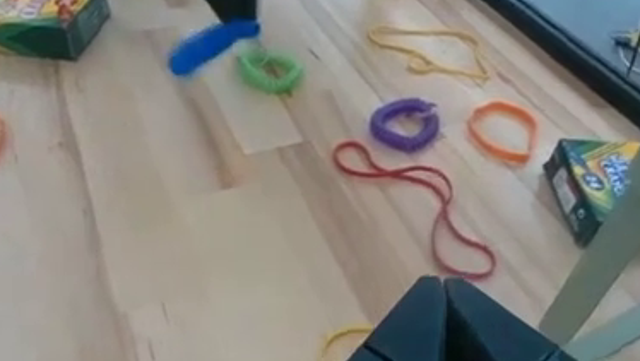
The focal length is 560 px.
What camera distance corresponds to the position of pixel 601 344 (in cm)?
26.8

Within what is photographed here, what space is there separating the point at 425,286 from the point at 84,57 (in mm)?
413

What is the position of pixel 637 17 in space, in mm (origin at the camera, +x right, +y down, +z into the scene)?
(1456, -751, 2382)

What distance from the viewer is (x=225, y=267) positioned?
12.00 inches

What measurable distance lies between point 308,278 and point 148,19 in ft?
0.98

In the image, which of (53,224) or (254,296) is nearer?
(254,296)

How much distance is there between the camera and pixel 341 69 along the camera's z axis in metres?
0.45

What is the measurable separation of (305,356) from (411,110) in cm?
21.2

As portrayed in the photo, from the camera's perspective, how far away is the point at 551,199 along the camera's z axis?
0.35 m

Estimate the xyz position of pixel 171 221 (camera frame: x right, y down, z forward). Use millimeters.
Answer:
(-82, 24, 328)

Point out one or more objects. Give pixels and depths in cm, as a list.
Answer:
- crayon boxes (17, 12): 43.3 cm

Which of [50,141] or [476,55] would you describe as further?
[476,55]

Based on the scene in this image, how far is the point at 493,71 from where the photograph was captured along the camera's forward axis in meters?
0.46

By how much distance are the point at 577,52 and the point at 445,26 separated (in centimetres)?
12.2

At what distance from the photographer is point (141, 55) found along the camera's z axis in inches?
17.76

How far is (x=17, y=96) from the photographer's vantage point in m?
0.41

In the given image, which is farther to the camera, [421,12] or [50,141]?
[421,12]

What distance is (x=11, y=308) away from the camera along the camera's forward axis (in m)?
0.28
